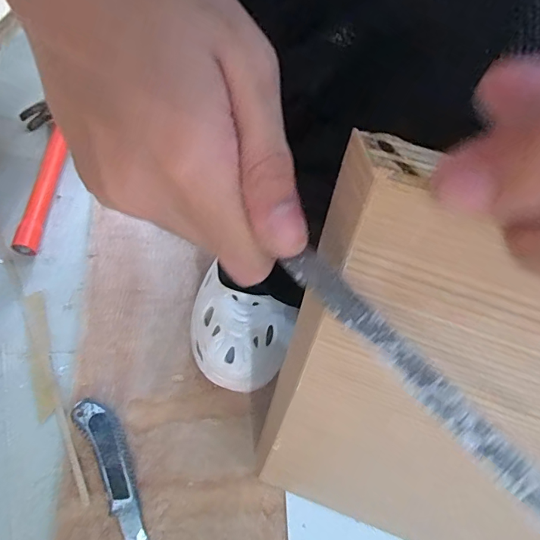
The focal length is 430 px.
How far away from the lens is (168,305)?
1.689 ft

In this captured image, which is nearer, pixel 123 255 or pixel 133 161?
pixel 133 161

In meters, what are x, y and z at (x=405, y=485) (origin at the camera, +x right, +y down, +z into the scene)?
(0.133, 0.212, 0.416)

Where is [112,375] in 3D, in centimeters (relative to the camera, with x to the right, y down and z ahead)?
(-17.5, 11.8, 46.9)

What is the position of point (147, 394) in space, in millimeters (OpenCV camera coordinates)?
(-134, 136, 461)

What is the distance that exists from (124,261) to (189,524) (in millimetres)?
310

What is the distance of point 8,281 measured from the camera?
0.539 meters

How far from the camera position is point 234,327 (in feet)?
1.464

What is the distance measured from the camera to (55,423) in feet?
1.500

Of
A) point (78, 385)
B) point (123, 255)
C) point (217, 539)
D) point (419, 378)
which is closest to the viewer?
point (419, 378)

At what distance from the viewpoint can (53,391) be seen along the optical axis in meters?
0.466

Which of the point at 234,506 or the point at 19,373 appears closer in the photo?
the point at 234,506

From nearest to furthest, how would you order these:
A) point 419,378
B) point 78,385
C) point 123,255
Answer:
point 419,378 < point 78,385 < point 123,255

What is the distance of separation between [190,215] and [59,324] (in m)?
0.453

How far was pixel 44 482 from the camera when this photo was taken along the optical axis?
16.82 inches

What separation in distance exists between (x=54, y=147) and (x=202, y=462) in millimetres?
483

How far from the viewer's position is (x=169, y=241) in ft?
1.832

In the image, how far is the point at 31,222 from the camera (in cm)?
55.7

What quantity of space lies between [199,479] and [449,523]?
234 millimetres

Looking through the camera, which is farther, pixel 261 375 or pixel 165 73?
pixel 261 375

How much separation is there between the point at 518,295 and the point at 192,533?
39.0cm

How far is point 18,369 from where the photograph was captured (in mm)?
483

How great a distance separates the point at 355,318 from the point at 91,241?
1.637ft
